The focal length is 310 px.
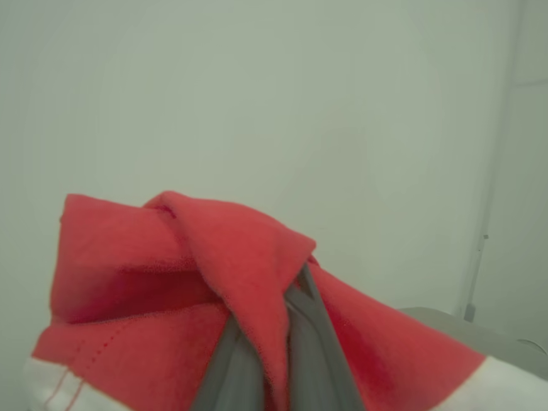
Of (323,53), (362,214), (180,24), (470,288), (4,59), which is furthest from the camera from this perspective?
(470,288)

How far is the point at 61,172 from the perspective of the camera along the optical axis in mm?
601

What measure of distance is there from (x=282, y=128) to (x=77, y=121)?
460 millimetres

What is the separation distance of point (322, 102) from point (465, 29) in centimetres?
55.8

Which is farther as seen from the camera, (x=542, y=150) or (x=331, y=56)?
(x=542, y=150)

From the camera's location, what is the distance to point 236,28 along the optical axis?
71.9cm

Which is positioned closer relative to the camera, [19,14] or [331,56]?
[19,14]

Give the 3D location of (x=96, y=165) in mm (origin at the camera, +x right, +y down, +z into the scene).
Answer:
(-361, -80, 629)

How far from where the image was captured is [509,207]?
44.12 inches

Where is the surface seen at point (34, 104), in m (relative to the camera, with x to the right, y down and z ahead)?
(-0.437, -0.185, 0.565)

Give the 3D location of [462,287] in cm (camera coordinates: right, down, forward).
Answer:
(78.2, 34.1, 126.3)

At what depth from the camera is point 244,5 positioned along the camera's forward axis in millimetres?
720

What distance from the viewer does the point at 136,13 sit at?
24.34 inches

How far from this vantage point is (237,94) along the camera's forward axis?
74.7 cm

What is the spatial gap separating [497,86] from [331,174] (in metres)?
0.746

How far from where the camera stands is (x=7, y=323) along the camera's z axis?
59.0 cm

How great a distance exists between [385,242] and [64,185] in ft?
3.138

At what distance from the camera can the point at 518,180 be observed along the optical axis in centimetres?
109.7

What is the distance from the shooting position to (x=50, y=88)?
0.573m

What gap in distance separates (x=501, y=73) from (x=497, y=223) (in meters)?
0.549

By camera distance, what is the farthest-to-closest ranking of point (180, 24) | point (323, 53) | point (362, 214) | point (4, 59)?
1. point (362, 214)
2. point (323, 53)
3. point (180, 24)
4. point (4, 59)

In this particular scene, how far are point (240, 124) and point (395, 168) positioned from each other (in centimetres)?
57.7

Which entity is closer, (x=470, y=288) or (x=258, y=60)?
(x=258, y=60)
